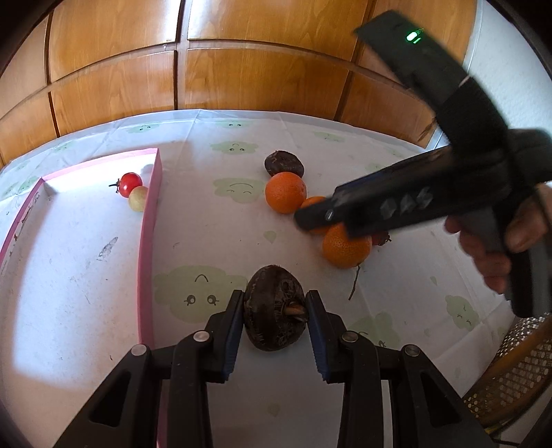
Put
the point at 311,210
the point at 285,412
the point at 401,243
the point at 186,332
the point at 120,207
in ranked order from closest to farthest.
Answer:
the point at 285,412 < the point at 186,332 < the point at 311,210 < the point at 120,207 < the point at 401,243

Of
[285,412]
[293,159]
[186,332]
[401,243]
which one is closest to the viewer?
[285,412]

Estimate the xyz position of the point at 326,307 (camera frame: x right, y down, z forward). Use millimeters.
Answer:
(38, 50, 147)

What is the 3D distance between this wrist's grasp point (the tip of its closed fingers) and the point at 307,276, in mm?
42

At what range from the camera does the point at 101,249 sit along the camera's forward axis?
133 mm

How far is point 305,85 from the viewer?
383mm

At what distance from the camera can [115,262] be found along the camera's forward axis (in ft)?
0.429

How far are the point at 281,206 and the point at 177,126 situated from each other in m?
0.265

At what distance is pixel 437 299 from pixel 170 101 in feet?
1.885

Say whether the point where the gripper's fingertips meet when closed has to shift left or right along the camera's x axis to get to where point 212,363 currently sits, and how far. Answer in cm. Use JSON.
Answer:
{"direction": "left", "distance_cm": 2.2}

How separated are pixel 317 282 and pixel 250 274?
0.052 meters

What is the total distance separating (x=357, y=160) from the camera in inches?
12.71

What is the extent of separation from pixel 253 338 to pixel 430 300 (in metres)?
0.178

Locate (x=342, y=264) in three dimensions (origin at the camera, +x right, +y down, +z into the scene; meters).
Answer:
(0.053, 0.019, 0.159)

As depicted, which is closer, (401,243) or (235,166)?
(401,243)

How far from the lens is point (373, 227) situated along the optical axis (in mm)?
83

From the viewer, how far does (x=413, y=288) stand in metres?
0.171

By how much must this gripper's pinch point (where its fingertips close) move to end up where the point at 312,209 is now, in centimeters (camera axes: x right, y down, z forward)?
(2.6, -5.6, 1.2)

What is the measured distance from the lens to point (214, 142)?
0.911 ft

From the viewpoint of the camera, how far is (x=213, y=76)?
335mm

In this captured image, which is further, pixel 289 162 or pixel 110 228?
pixel 289 162

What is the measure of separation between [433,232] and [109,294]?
375 mm

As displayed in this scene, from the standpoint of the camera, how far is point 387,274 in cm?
17.8

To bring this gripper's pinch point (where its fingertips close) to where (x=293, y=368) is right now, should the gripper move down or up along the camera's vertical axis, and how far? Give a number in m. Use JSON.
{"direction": "down", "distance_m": 0.045}

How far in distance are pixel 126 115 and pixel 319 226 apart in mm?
507

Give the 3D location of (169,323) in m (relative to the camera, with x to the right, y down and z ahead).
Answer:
(-0.068, 0.054, 0.118)

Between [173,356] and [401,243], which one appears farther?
[401,243]
